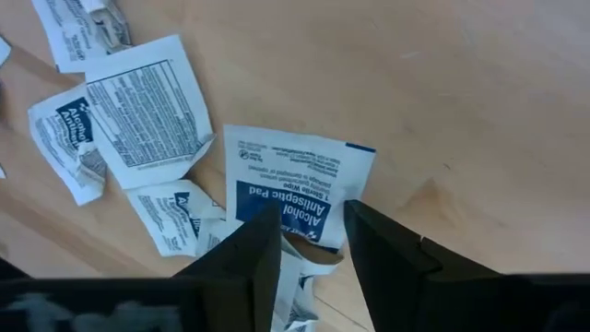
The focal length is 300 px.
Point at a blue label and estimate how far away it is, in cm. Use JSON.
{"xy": [304, 210], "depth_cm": 10.3}
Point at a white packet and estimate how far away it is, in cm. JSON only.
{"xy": [60, 125], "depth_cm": 11.5}
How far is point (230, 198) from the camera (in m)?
0.110
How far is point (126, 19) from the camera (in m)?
0.088
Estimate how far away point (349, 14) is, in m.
0.071
